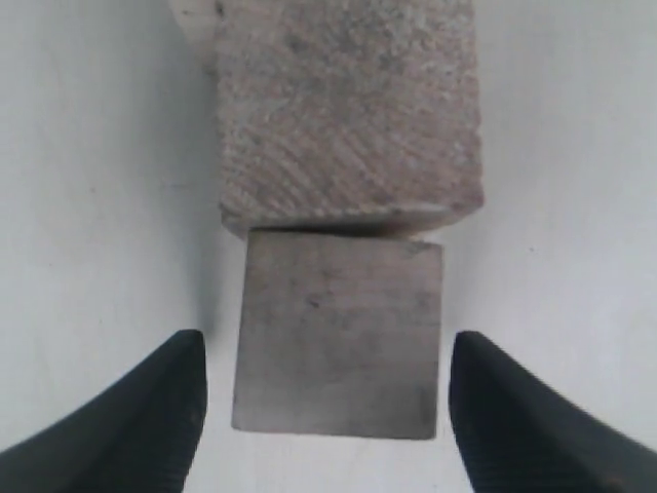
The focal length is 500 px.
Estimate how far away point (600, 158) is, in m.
0.14
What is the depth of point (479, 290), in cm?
13.5
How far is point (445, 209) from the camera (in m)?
0.09
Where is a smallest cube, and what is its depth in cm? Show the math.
Position in the image: (337, 335)
Endpoints: (240, 328), (439, 338)
Span in the image = √((439 − 240)² + (338 − 328)²) = 199 px
Real span ≈ 3.7 cm
Depth = focal length × real span ÷ span in the image = 500 × 3.7 ÷ 199 = 9.3 cm
